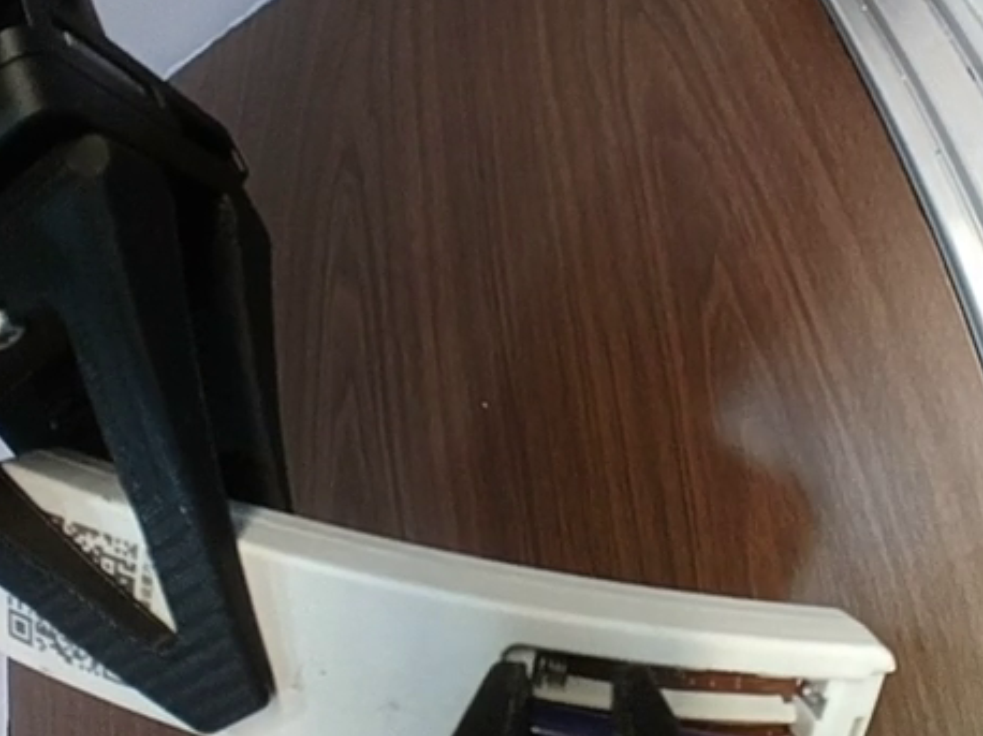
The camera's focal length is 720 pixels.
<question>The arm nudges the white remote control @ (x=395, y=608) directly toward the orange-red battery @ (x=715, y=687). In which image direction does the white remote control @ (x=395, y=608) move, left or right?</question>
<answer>Right.</answer>
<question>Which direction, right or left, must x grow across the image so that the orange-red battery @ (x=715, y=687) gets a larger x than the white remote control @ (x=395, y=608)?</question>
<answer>Right.</answer>
